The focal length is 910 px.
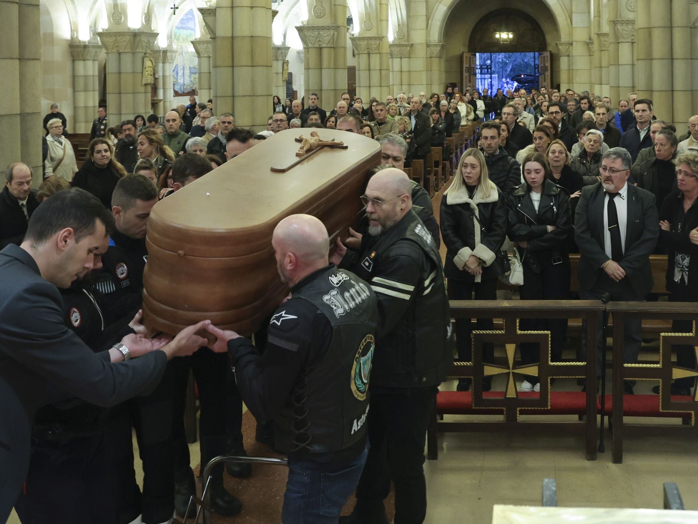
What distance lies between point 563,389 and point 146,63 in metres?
19.5

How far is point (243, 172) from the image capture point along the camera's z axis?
4.11 m

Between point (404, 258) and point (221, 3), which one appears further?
point (221, 3)

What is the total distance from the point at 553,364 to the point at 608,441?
71 centimetres

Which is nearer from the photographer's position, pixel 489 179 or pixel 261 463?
pixel 261 463

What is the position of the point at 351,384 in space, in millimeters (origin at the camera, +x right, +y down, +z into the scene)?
(9, 450, 3356)

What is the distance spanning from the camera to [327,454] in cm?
337

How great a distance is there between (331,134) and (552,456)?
2.31m

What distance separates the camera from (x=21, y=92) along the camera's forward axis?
7.52m

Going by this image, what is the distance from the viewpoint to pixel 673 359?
716cm

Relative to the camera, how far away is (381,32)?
27.2 m

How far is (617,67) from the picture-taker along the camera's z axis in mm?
19432

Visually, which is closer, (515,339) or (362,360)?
(362,360)

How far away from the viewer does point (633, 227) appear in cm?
600

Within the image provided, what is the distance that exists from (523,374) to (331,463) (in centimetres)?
237

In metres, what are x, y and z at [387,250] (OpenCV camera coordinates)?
(0.16, -0.05, 3.85)

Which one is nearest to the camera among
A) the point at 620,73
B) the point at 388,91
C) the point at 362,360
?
the point at 362,360

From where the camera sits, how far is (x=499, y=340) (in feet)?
17.1

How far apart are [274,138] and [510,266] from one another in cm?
230

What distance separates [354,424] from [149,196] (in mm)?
1485

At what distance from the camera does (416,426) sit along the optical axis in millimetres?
3982

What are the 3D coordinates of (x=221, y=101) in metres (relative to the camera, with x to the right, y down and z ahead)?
(-1.73, -2.19, 12.46)

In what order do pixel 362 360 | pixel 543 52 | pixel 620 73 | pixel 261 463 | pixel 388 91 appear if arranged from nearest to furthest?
pixel 362 360, pixel 261 463, pixel 620 73, pixel 388 91, pixel 543 52
